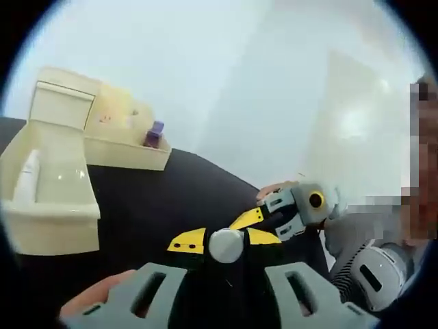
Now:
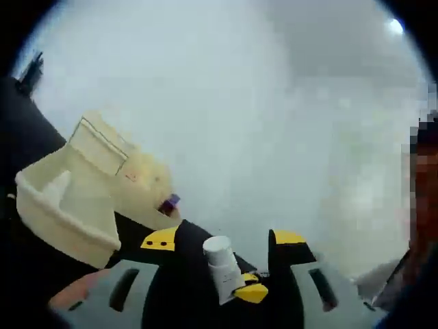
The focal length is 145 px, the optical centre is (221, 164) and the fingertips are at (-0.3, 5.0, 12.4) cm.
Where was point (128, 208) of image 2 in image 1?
[107, 156]
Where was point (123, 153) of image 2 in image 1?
[89, 94]
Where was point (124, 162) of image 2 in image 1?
[92, 104]
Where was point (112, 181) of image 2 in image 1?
[84, 132]
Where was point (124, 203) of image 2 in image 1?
[101, 151]
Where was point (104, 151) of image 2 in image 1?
[68, 102]
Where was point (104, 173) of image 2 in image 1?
[73, 128]
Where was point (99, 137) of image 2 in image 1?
[59, 90]
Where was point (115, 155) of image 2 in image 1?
[80, 100]
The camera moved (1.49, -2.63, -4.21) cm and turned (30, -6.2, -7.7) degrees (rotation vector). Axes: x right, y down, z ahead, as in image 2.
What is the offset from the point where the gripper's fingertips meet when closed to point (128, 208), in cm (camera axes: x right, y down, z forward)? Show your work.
Match in image 1: (107, 156)
Lens distortion: too large to triangulate
Depth by eye ≈ 26.2 cm
Right of the camera ≈ -20.7 cm
Down from the camera ≈ 9.7 cm
Offset = (right, down, depth) - fingertips = (-20.7, 9.7, 26.2) - (-0.3, 5.0, 12.4) = (-20.4, 4.7, 13.8) cm
Would closing now pinch that exact spot? no
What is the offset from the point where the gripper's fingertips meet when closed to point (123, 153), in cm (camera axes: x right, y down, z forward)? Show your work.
Match in image 1: (89, 94)
Lens distortion: too large to triangulate
Depth by eye ≈ 23.8 cm
Right of the camera ≈ -19.4 cm
Down from the camera ≈ -2.1 cm
Offset = (right, down, depth) - fingertips = (-19.4, -2.1, 23.8) - (-0.3, 5.0, 12.4) = (-19.1, -7.1, 11.4) cm
Would closing now pinch that exact spot? no
